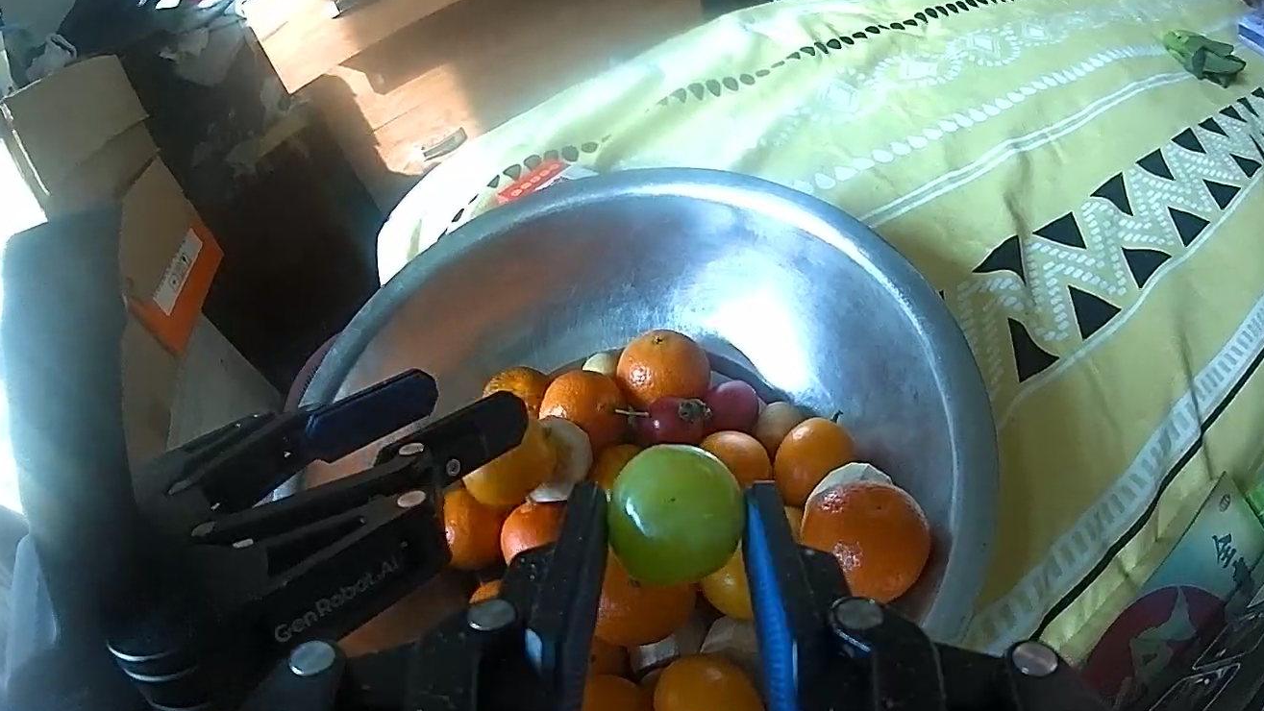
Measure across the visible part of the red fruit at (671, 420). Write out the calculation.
Physical size ≈ 3.2 cm
Opposite edges: (634, 419), (708, 421)
Apparent size = √((708 - 634)² + (421 - 419)²) = 74 px
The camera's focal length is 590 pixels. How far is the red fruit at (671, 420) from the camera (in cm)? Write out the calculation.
Distance from the camera = focal length · physical size / apparent size = 590 · 3.2 / 74 = 25.5 cm
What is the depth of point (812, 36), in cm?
52.0
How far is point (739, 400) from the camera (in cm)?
26.4
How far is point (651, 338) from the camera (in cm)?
27.7
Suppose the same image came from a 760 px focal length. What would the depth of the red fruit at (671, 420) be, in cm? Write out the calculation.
Distance from the camera = focal length · physical size / apparent size = 760 · 3.2 / 74 = 32.9 cm
